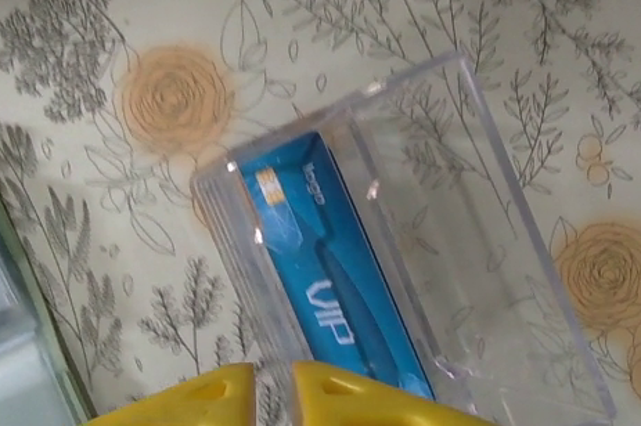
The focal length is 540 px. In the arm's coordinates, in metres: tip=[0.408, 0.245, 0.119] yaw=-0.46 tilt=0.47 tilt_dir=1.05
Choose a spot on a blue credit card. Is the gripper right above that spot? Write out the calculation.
Blue credit card: at (317, 245)
Going straight down, the gripper lands at: (263, 288)
Offset right in the image ≈ 0.016 m
Offset up in the image ≈ 0.018 m
Image right, in the arm's axes = (cos(yaw), sin(yaw)) = (cos(-0.46), sin(-0.46)) = (0.896, -0.444)
Image up, in the arm's axes = (-sin(yaw), cos(yaw)) = (0.444, 0.896)
Move = offset right × image right + offset up × image up = 0.016 × (0.896, -0.444) + 0.018 × (0.444, 0.896) = (0.022, 0.009) m
New position = tip + move = (0.408, 0.245) + (0.022, 0.009) = (0.430, 0.254) m
Distance to move = √(0.022² + 0.009²) = 0.024 m
Lined up (within 0.02 m)? 0.024 ≥ 0.02, so no
